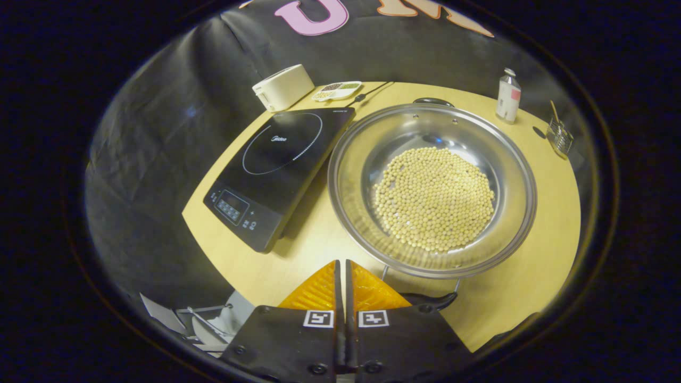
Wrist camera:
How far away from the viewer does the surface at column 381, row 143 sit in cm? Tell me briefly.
Depth: 24.1 centimetres.
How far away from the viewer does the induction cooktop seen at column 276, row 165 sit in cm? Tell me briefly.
Depth: 25.6 centimetres.
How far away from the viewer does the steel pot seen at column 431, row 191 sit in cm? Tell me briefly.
Depth: 21.5 centimetres.
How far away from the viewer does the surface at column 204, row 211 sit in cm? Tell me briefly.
Depth: 33.0 centimetres.
